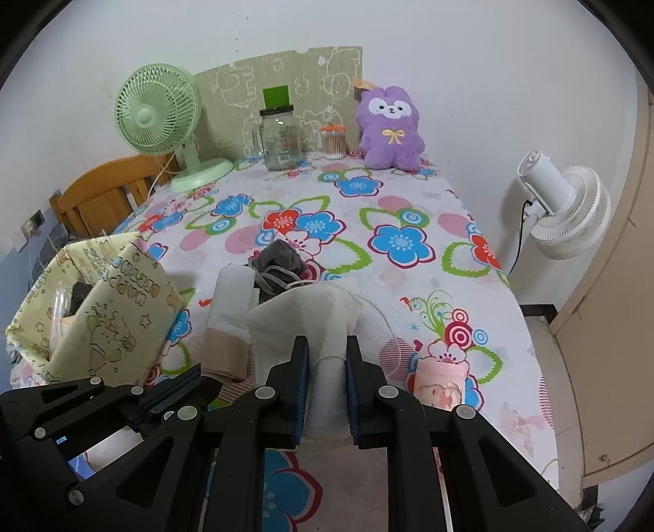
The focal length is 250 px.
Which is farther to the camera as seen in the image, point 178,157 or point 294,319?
point 178,157

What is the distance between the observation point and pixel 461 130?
491mm

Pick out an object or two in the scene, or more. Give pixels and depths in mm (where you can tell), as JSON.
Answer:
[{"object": "grey sock", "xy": [281, 257], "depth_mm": 213}, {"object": "white fan", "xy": [568, 208]}]

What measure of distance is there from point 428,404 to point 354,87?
2.039 feet

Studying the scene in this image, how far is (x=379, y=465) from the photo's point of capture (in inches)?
5.08

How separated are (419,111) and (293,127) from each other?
0.314 metres

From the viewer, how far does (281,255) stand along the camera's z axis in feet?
0.698

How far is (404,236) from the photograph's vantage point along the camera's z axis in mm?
298

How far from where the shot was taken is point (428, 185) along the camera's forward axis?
1.327ft

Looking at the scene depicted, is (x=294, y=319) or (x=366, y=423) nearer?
(x=366, y=423)

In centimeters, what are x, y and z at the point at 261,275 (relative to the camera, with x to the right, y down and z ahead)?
(-5.0, -0.4, 19.4)

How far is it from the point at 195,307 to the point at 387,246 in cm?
22.5

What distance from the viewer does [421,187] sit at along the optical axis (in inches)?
15.80

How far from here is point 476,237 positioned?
0.957 ft

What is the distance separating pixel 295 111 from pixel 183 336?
1.855 feet

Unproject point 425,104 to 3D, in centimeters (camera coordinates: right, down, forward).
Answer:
(24.3, -42.5, 46.6)

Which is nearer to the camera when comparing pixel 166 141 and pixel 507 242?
pixel 166 141

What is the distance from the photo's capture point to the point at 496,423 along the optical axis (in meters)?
0.134
